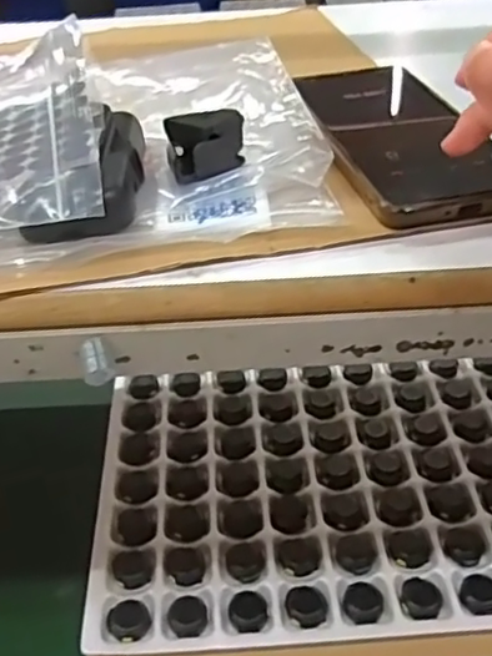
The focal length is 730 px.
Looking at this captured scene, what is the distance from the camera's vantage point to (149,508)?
638 mm

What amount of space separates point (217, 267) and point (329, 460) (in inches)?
15.75

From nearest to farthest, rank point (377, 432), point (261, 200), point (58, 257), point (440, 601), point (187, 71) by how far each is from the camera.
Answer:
1. point (58, 257)
2. point (261, 200)
3. point (187, 71)
4. point (440, 601)
5. point (377, 432)

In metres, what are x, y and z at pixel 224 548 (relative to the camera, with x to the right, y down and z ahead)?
(-0.018, 0.179, 0.607)

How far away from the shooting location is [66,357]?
31.7cm

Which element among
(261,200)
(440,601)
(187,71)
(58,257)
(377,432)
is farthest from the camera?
(377,432)

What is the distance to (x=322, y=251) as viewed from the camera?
1.036ft

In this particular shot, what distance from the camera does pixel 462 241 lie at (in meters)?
0.31

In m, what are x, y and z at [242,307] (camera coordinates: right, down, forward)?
(-0.001, -0.009, 0.304)

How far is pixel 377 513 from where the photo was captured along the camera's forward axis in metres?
0.63

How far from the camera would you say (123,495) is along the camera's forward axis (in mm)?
647

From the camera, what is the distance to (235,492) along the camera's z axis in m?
0.65

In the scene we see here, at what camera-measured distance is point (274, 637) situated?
1.811 feet

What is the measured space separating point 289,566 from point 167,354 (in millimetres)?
336

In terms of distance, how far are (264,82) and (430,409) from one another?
0.40m

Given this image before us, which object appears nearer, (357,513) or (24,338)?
(24,338)

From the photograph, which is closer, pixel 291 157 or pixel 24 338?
pixel 24 338

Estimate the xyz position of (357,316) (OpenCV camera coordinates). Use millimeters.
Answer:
(48, -5, 316)

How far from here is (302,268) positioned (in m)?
0.31

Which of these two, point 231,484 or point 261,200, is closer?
point 261,200

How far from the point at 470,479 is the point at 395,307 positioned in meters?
0.39

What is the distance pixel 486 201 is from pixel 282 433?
0.41 m

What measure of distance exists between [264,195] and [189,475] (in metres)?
0.38
